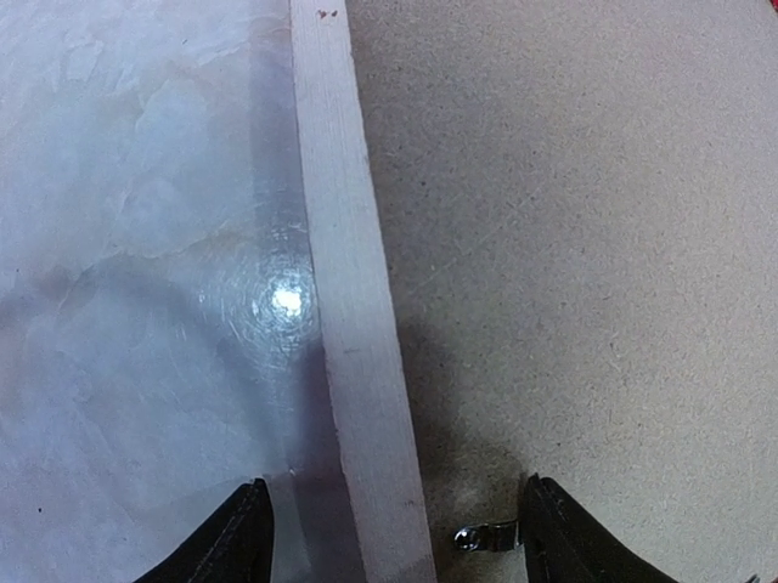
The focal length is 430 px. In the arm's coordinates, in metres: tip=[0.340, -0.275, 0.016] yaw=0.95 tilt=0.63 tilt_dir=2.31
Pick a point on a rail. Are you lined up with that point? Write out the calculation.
Rail: at (354, 305)
Going straight down, the gripper lands at: (395, 504)
Offset right in the picture ≈ -0.010 m
Offset up in the picture ≈ 0.046 m
Picture right, in the arm's axes = (cos(yaw), sin(yaw)) = (cos(0.95), sin(0.95)) = (0.582, 0.813)
Picture up, in the arm's axes = (-sin(yaw), cos(yaw)) = (-0.813, 0.582)
Move = offset right × picture right + offset up × picture up = -0.010 × (0.582, 0.813) + 0.046 × (-0.813, 0.582) = (-0.043, 0.019) m
New position = tip + move = (0.340, -0.275) + (-0.043, 0.019) = (0.297, -0.256) m
Distance to move = √((-0.043)² + 0.019²) = 0.047 m
Lined up (within 0.02 m)? 0.047 ≥ 0.02, so no
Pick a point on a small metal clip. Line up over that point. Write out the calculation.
Small metal clip: at (486, 535)
Going straight down, the gripper lands at: (395, 504)
Offset right in the picture ≈ 0.023 m
Offset up in the picture ≈ -0.011 m
Picture right, in the arm's axes = (cos(yaw), sin(yaw)) = (cos(0.95), sin(0.95)) = (0.582, 0.813)
Picture up, in the arm's axes = (-sin(yaw), cos(yaw)) = (-0.813, 0.582)
Move = offset right × picture right + offset up × picture up = 0.023 × (0.582, 0.813) + (-0.011) × (-0.813, 0.582) = (0.022, 0.012) m
New position = tip + move = (0.340, -0.275) + (0.022, 0.012) = (0.362, -0.263) m
Distance to move = √(0.022² + 0.012²) = 0.025 m
Already lined up (within 0.02 m)? 0.025 ≥ 0.02, so no
